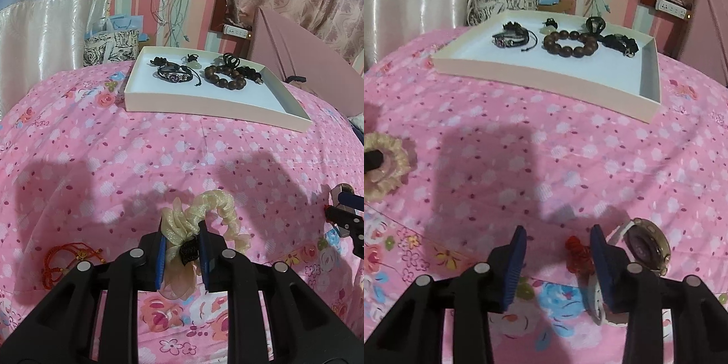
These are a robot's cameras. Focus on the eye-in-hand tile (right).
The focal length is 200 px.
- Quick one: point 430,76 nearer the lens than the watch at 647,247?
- No.
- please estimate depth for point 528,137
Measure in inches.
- From the viewpoint of this photo, point 528,137 is 7.9in away.
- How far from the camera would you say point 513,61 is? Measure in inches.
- Point 513,61 is at a depth of 10.7in.
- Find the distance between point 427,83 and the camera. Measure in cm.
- Point 427,83 appears at a camera distance of 25.1cm.
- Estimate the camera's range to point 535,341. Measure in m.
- Point 535,341 is at a depth of 0.116m.
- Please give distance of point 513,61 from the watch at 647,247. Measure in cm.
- Point 513,61 and the watch at 647,247 sit about 30.1cm from each other.
